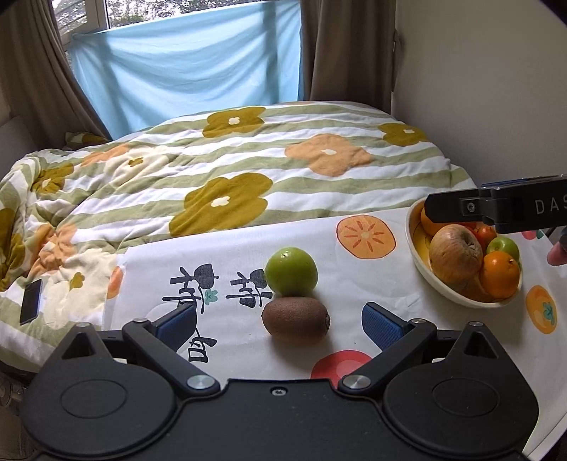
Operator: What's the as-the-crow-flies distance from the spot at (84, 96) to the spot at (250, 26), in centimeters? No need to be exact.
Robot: Just about 101 centimetres.
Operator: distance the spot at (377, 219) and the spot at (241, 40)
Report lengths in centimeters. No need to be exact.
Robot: I'd say 136 centimetres.
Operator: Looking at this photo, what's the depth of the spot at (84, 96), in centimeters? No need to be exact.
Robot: It's 100 centimetres away.
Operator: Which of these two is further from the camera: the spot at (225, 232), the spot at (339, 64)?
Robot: The spot at (339, 64) is more distant.
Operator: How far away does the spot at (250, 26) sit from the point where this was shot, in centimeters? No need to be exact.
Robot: 106 centimetres, roughly.
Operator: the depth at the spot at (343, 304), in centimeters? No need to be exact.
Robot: Somewhere near 29 centimetres.
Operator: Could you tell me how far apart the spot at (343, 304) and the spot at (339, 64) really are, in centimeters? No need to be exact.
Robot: About 139 centimetres apart.
